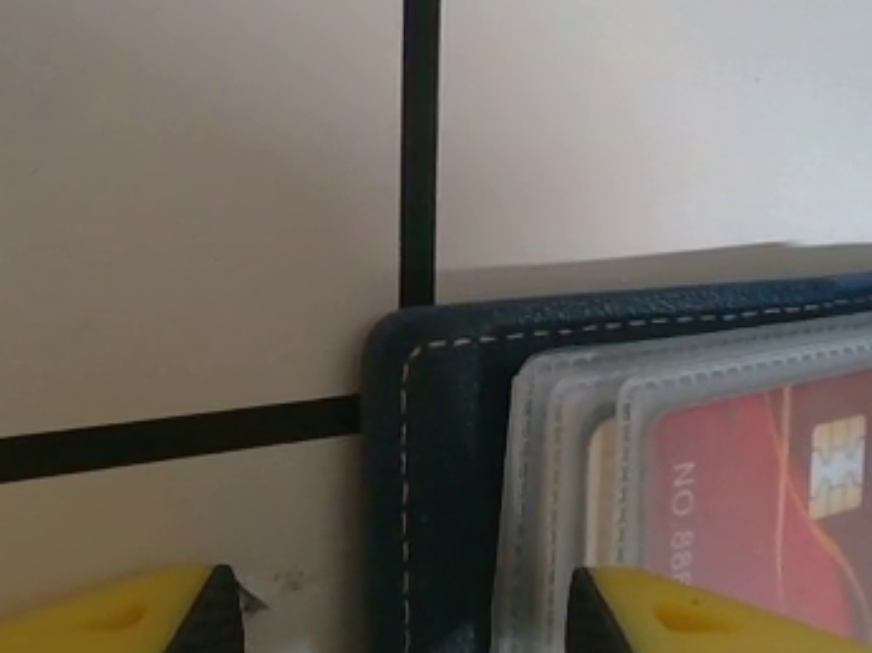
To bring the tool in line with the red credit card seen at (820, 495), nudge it right.
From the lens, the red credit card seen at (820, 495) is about 10.8 cm away.
